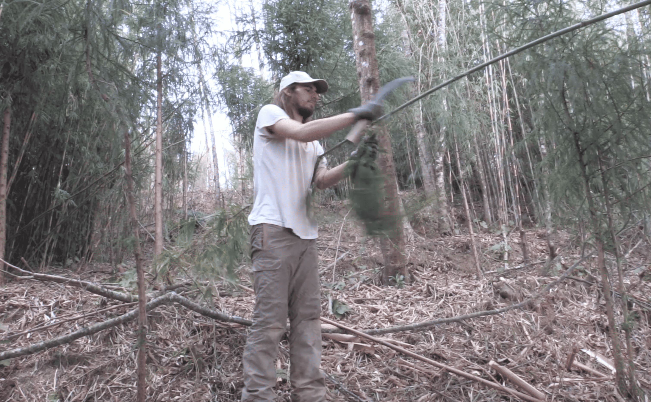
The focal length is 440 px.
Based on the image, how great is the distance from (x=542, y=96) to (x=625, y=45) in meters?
0.51

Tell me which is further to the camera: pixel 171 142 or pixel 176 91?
pixel 171 142

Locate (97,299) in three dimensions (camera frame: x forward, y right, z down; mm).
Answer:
(3262, -1705, 733)

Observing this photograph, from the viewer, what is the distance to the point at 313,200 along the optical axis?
7.43ft

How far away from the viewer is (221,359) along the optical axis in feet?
8.97

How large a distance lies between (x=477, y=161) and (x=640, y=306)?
13.3 ft

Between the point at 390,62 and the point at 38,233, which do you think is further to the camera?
the point at 390,62

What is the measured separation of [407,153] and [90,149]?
4865 millimetres

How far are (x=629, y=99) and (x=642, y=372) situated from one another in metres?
1.70

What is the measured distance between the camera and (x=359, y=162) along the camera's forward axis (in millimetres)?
1990

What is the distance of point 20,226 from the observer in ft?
15.1

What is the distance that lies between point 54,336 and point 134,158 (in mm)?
3077

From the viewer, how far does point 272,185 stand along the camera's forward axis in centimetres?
213

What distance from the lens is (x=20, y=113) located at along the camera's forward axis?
416 centimetres

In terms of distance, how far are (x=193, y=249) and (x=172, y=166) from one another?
4.82 m

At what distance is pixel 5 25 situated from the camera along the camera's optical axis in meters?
3.66

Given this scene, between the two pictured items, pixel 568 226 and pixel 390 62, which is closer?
pixel 568 226

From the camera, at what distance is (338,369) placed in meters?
2.74

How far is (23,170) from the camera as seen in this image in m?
4.54

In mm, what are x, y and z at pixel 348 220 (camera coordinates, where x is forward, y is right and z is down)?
(2330, 125, 102)

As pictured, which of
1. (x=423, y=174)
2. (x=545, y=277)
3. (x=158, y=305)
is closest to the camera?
(x=158, y=305)

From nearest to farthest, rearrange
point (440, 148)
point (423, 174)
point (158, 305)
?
point (158, 305), point (440, 148), point (423, 174)

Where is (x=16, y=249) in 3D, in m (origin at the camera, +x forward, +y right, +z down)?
(4.58, -3.24, 0.51)
